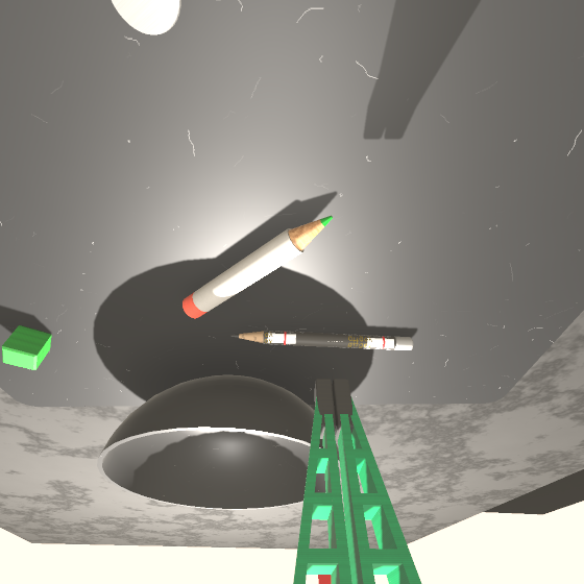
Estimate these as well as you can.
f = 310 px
Give me the depth of the pen at (329,340). A rough figure will do. Answer in a sentence.
Answer: In this image, the depth of the pen at (329,340) is roughly 20 cm.
Give me the depth of the bowl at (216,454). A rough figure will do. Answer in a sentence.
Answer: In this image, the depth of the bowl at (216,454) is roughly 29 cm.
Give me the depth of the spot at pixel (45,485). A rough figure will do. Answer in a sentence.
Answer: In this image, the depth of the spot at pixel (45,485) is roughly 43 cm.
Give me the depth of the marker at (252,268). A rough figure will do. Answer in a sentence.
Answer: In this image, the depth of the marker at (252,268) is roughly 15 cm.
